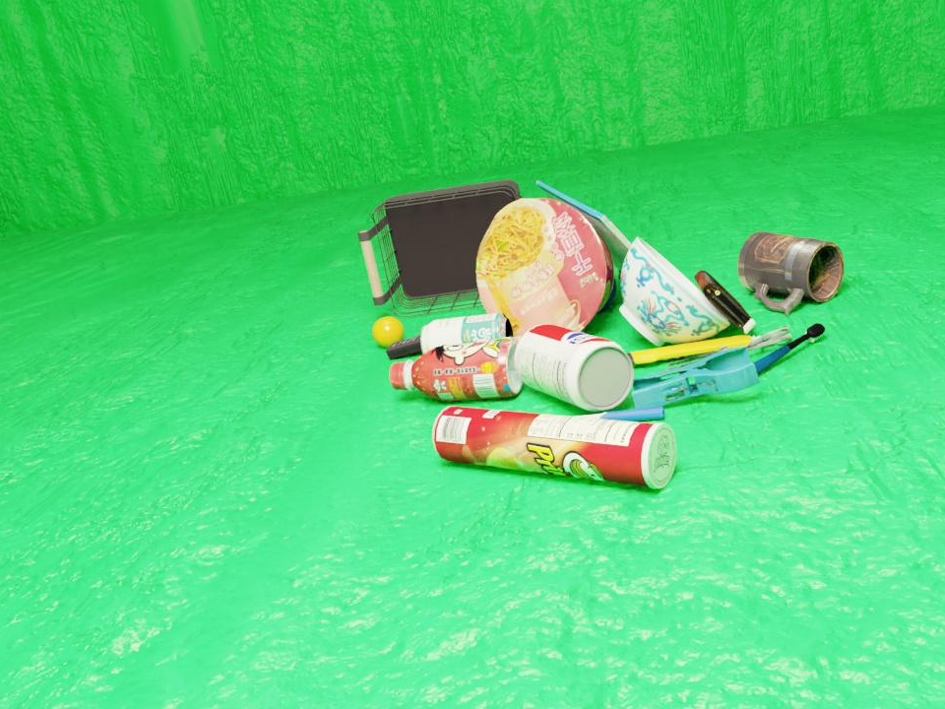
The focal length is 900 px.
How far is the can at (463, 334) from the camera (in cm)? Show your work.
Edge pixels: (419, 337), (507, 322)
True size across the view ~ 10.6 cm
Size in the image = sqrt((507 - 419)**2 + (337 - 322)**2) = 89 px
Depth = focal length * true size / size in the image = 900 * 10.6 / 89 = 107.2 cm
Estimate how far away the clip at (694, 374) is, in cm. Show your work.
Edge pixels: (632, 401), (753, 363)
True size across the view ~ 12.0 cm
Size in the image = sqrt((753 - 632)**2 + (401 - 363)**2) = 127 px
Depth = focal length * true size / size in the image = 900 * 12.0 / 127 = 85.0 cm
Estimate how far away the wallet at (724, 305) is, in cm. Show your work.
Edge pixels: (695, 273), (751, 330)
True size across the view ~ 9.3 cm
Size in the image = sqrt((751 - 695)**2 + (330 - 273)**2) = 80 px
Depth = focal length * true size / size in the image = 900 * 9.3 / 80 = 104.6 cm
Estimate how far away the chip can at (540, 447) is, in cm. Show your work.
Edge pixels: (432, 429), (677, 456)
True size across the view ~ 20.8 cm
Size in the image = sqrt((677 - 432)**2 + (456 - 429)**2) = 246 px
Depth = focal length * true size / size in the image = 900 * 20.8 / 246 = 76.1 cm
